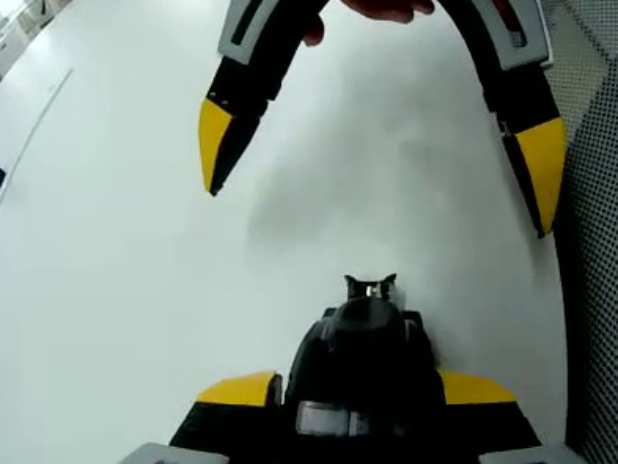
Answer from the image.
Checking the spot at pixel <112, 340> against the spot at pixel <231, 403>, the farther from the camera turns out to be the spot at pixel <112, 340>.
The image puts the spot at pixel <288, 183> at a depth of 21 centimeters.
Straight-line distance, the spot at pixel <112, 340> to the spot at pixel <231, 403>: 16 centimeters.
